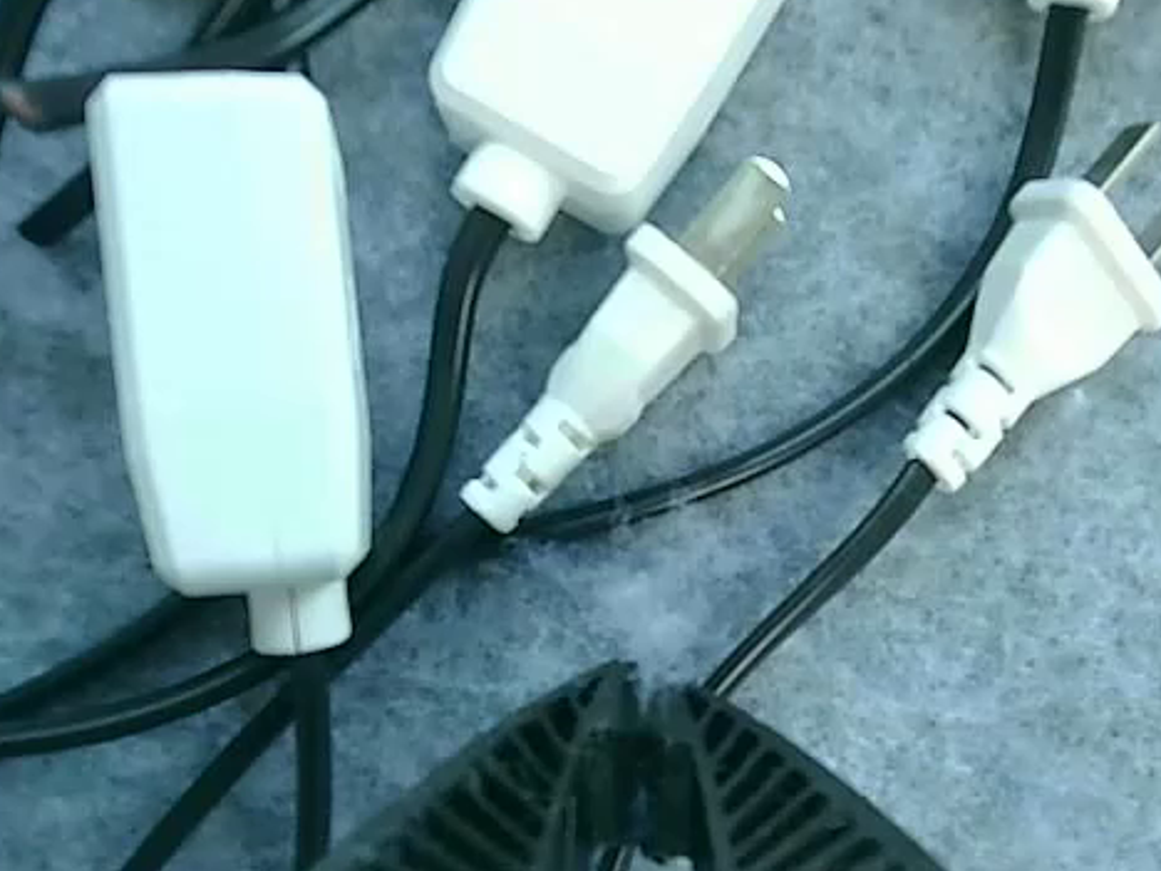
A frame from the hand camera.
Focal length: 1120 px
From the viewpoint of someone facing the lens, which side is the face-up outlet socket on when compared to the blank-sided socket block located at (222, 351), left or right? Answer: left
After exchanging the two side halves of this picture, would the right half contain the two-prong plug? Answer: no
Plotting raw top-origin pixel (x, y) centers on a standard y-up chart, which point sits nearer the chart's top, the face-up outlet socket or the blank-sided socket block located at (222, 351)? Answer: the blank-sided socket block
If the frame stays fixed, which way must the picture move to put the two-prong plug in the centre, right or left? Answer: left
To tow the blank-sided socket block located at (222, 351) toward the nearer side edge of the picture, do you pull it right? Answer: no
